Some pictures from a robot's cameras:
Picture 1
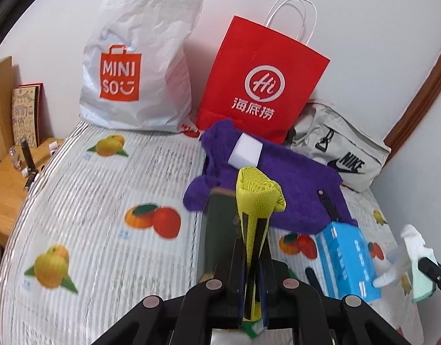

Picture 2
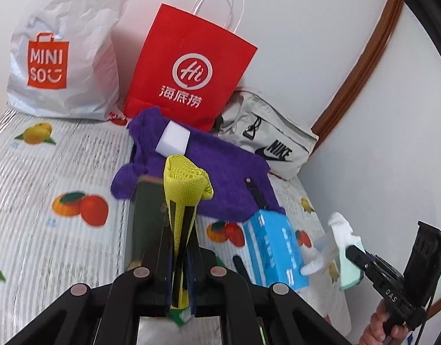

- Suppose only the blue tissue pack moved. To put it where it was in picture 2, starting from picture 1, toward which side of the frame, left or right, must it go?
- Left.
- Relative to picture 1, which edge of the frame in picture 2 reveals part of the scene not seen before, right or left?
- Right.
